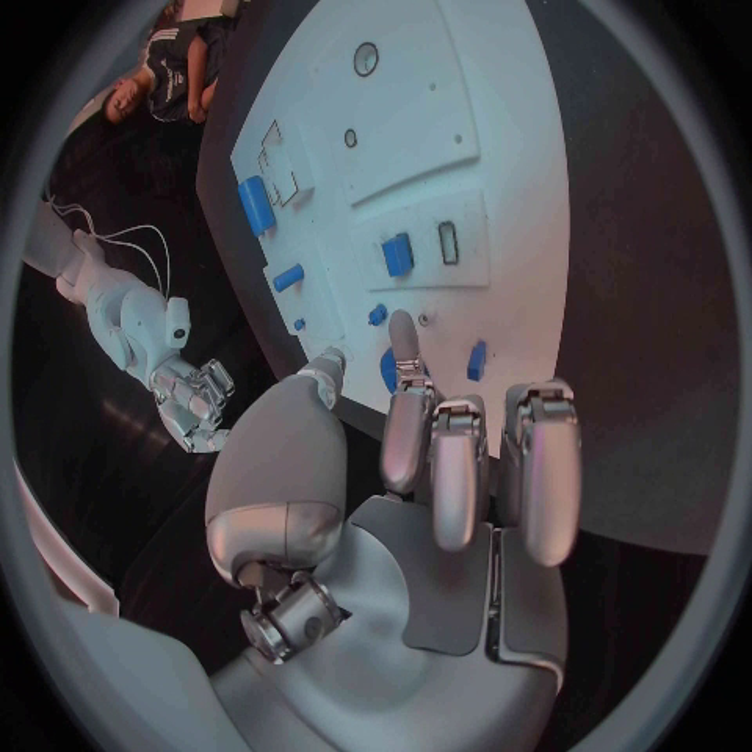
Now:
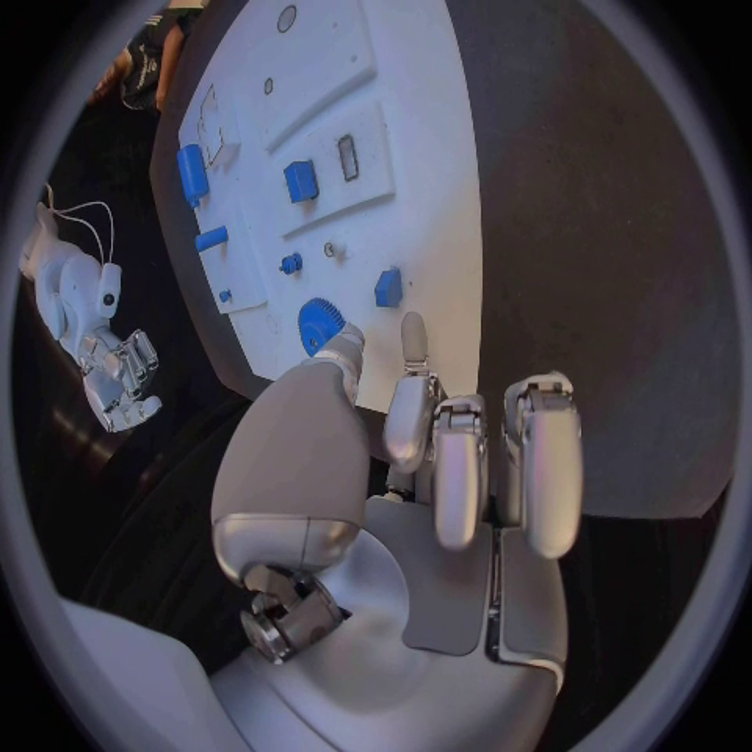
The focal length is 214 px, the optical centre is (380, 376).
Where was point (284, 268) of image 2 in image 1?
[372, 322]
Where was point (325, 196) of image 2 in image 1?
[420, 270]
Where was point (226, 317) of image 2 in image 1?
[295, 338]
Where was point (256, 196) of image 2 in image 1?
[336, 244]
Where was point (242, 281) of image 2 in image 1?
[317, 314]
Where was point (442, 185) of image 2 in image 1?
[533, 287]
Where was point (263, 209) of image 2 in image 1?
[346, 258]
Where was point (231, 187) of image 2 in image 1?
[304, 226]
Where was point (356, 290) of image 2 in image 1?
[442, 351]
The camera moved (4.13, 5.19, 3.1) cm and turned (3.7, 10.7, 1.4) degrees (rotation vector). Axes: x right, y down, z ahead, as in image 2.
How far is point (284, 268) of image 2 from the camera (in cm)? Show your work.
In image 1: (372, 322)
Lens distortion: too large to triangulate
Estimated depth ≈ 17.9 cm
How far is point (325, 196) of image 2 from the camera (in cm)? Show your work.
In image 1: (420, 270)
Lens distortion: too large to triangulate
Estimated depth ≈ 13.7 cm
